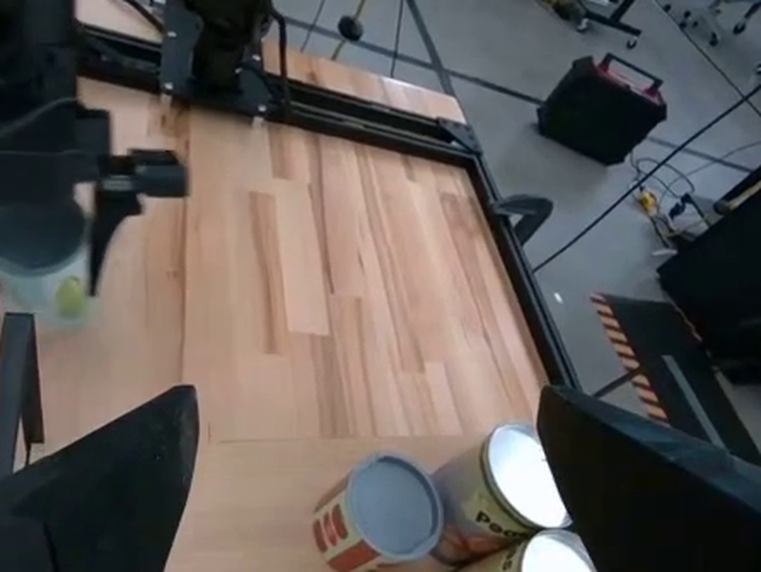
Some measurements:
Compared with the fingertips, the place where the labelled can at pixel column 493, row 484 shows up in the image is lower.
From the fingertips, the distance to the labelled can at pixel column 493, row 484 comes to 245mm.
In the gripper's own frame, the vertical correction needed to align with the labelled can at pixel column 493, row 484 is 151mm down.
